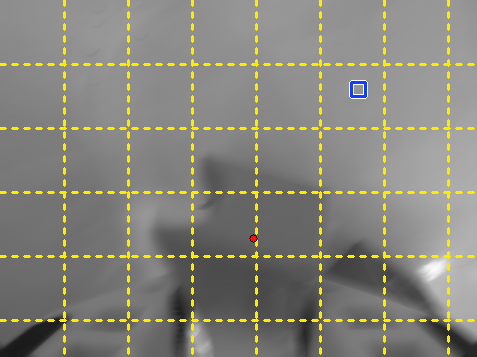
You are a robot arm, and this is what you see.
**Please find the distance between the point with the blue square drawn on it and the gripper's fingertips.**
7 cm

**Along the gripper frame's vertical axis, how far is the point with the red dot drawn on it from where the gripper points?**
up 3 cm

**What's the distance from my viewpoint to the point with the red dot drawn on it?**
7 cm

